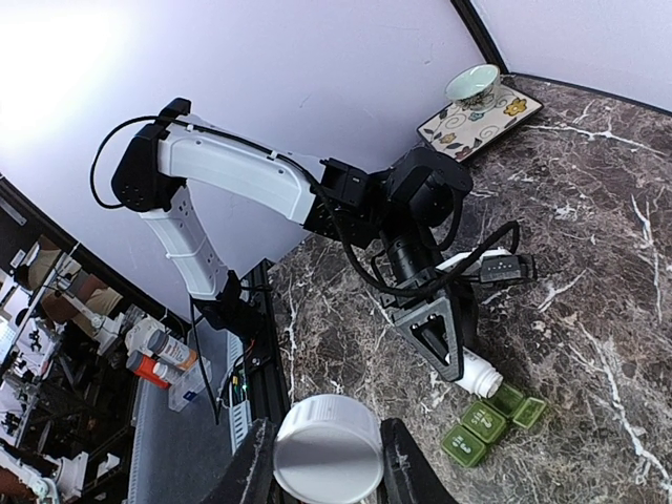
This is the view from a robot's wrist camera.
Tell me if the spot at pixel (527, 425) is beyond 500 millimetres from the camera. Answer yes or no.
no
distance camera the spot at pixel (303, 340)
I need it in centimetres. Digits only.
56.6
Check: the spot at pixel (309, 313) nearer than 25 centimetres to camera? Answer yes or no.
no
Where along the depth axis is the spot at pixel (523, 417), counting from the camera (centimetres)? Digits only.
25.3
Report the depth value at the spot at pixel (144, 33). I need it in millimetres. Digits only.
540
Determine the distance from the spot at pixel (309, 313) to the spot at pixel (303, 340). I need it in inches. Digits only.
2.2
